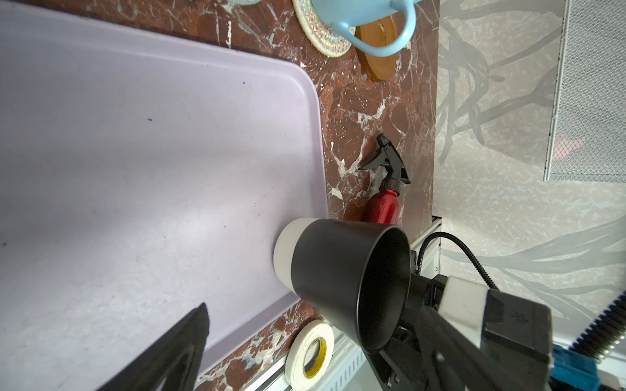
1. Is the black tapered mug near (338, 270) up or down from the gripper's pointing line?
down
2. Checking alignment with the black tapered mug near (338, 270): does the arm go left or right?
right
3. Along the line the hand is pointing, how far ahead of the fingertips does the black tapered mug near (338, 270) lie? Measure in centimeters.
5.2 centimeters
